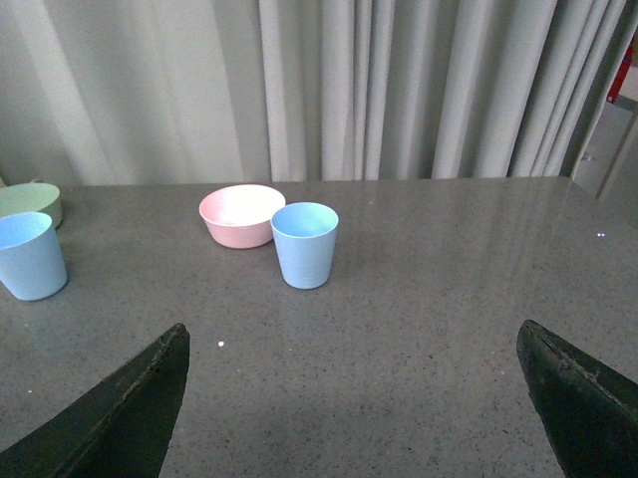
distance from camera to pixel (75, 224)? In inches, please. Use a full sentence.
Relative to the camera, pixel (75, 224) sits at a depth of 23.6 in.
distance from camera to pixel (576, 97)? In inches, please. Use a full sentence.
Relative to the camera, pixel (576, 97) sits at a depth of 25.5 in.
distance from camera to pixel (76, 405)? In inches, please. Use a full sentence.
Relative to the camera, pixel (76, 405) sits at a depth of 2.7 in.
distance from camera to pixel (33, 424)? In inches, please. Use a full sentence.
Relative to the camera, pixel (33, 424) sits at a depth of 12.9 in.
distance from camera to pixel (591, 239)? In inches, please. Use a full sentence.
Relative to the camera, pixel (591, 239) sits at a depth of 22.2 in.
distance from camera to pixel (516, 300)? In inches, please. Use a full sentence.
Relative to the camera, pixel (516, 300) sits at a depth of 17.9 in.
